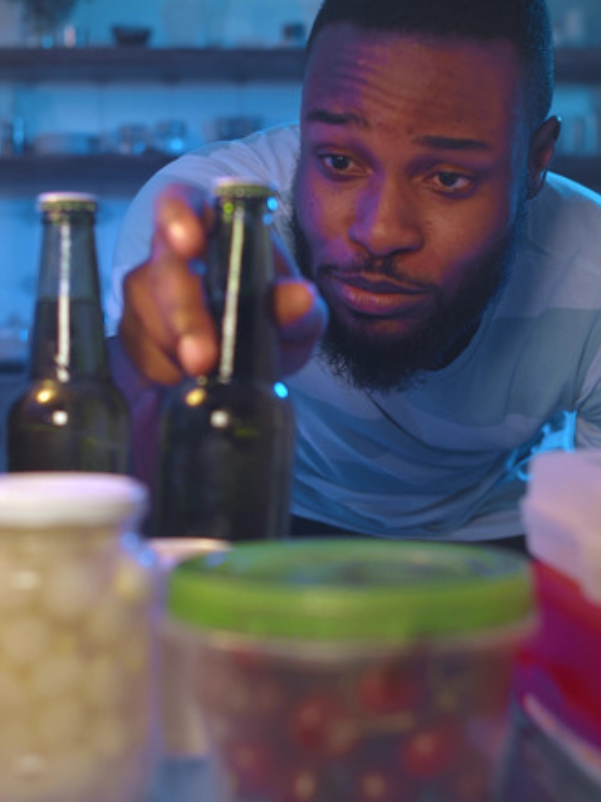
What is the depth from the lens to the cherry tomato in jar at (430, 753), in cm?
50.1
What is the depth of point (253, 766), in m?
0.507
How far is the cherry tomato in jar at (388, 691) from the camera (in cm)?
48.8
